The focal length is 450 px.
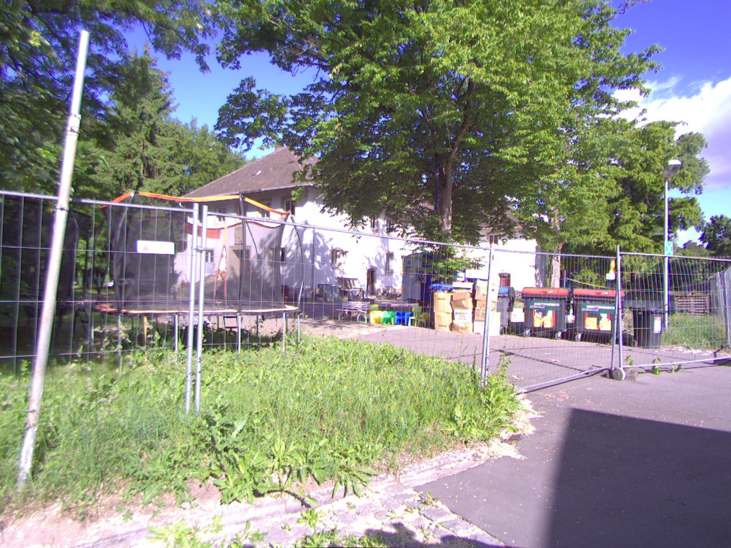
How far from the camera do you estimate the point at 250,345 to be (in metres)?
8.17

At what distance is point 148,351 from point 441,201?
11.6m

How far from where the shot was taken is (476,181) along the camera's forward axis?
1755cm

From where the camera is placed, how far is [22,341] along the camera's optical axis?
315 inches

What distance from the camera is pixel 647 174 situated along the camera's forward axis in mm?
43699

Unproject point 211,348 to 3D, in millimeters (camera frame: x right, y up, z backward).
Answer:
(-2685, -1248, -7711)

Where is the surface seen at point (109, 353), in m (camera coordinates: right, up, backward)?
(-3.80, -1.13, -6.51)

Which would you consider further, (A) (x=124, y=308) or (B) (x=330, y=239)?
(B) (x=330, y=239)

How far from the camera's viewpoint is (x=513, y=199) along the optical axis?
1567 centimetres

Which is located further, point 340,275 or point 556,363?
point 340,275

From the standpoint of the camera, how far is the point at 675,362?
8.48m

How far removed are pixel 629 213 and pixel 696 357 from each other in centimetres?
4071

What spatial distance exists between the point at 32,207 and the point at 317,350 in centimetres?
518

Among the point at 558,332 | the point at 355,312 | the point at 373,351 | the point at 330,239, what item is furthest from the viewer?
the point at 330,239

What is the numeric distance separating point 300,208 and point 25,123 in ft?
86.1

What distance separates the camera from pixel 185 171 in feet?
131

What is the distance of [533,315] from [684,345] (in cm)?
364

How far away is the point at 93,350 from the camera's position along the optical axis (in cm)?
722

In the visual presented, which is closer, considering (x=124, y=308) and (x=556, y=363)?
(x=124, y=308)

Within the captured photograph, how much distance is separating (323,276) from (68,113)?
29.5m

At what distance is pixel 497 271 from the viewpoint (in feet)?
166

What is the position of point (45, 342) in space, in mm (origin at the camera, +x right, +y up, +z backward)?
(-6011, -1234, -8205)

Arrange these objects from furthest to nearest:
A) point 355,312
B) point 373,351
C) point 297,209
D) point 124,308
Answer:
point 297,209, point 355,312, point 373,351, point 124,308
